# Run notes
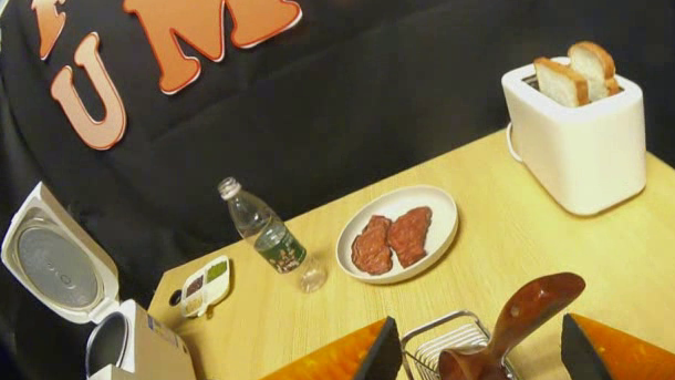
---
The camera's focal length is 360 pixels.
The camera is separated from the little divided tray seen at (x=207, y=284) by 72.8 cm.
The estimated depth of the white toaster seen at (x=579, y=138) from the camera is 28.9 cm.
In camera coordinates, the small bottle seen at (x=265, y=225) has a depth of 50.2 cm.
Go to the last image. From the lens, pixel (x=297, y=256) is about 52.6 cm away.
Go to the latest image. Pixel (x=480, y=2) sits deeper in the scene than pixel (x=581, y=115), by 30.7 cm.
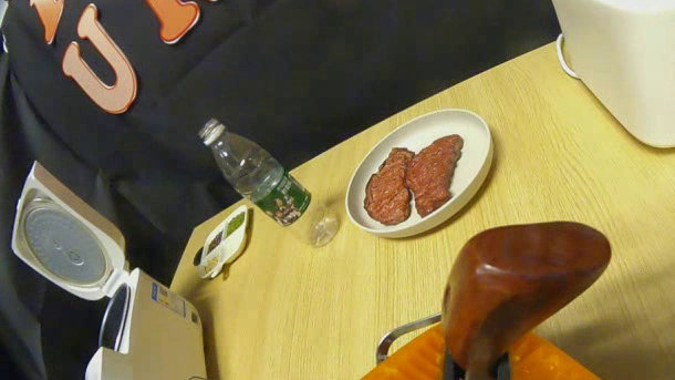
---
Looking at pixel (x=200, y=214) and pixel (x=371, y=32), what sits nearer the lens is pixel (x=371, y=32).
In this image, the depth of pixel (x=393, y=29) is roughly 57.5 cm.
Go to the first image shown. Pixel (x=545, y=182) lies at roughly 41.5 cm from the camera.
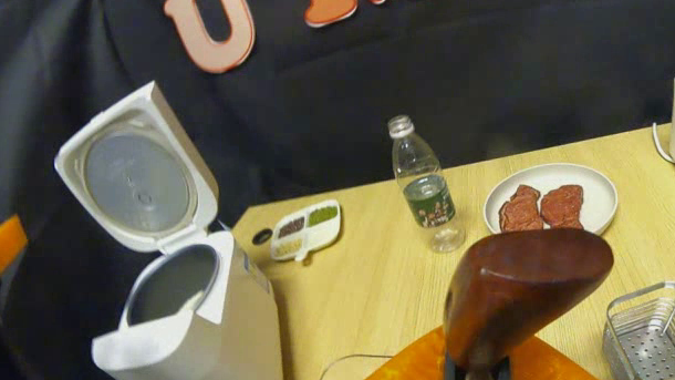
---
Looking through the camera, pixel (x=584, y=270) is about 5.6 cm away.
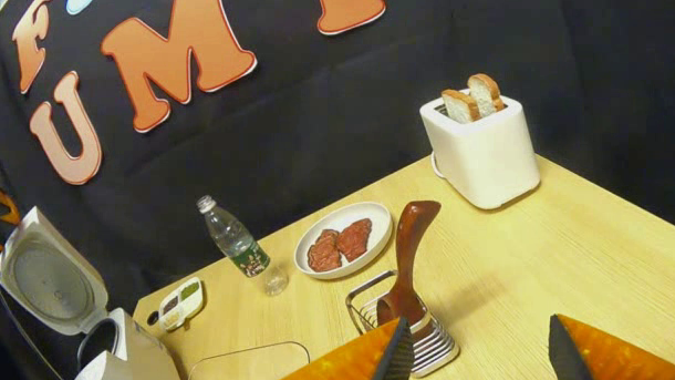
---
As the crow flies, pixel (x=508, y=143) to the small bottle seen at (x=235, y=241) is 47.3 cm.
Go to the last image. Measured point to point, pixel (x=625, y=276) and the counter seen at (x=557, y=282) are 8.2 cm apart.
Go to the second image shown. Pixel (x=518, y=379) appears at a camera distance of 8.5 cm.
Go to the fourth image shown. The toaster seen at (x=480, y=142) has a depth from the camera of 44.5 cm.
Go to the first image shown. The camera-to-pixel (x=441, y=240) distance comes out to 47.3 cm.
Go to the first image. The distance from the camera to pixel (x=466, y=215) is 49.6 cm.
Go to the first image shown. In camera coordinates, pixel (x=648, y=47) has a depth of 53.1 cm.
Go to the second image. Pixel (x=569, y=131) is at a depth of 30.9 cm.
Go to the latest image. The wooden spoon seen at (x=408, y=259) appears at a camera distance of 29.1 cm.
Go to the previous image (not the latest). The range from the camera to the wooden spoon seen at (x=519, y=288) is 6.1 cm.
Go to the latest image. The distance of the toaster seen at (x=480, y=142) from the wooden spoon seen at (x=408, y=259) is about 24.8 cm.
